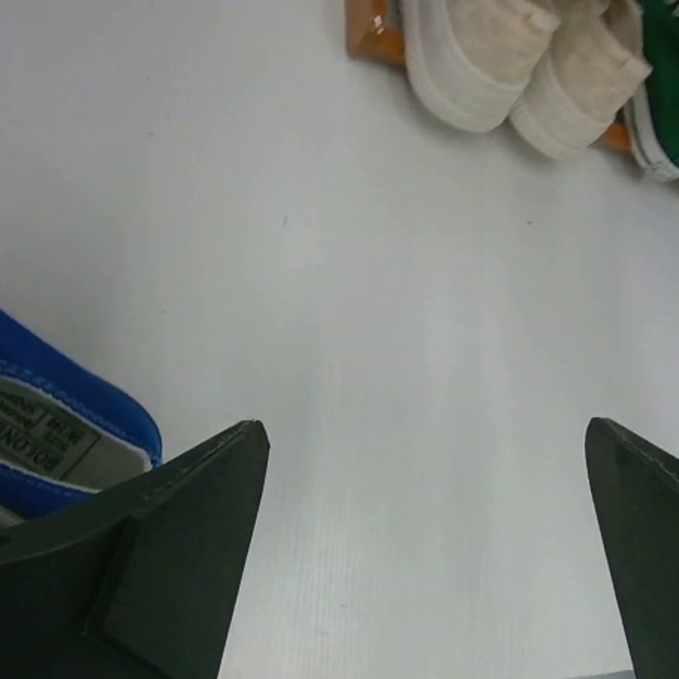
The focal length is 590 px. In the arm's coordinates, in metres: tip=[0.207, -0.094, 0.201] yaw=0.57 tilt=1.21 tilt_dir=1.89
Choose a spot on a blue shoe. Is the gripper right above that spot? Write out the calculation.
Blue shoe: pixel (24, 434)
Going straight down, the gripper lands at: (233, 479)
Error right in the image ≈ -0.095 m
Error up in the image ≈ 0.015 m
Image right, in the arm's axes = (cos(yaw), sin(yaw)) = (cos(0.57), sin(0.57)) = (0.842, 0.540)
Image up, in the arm's axes = (-sin(yaw), cos(yaw)) = (-0.540, 0.842)
Move = error right × image right + error up × image up = -0.095 × (0.842, 0.540) + 0.015 × (-0.540, 0.842) = (-0.088, -0.039) m
New position = tip + move = (0.207, -0.094) + (-0.088, -0.039) = (0.119, -0.133) m
Length of the move = √((-0.088)² + (-0.039)²) = 0.096 m
Lined up (within 0.02 m)? 0.096 ≥ 0.02, so no
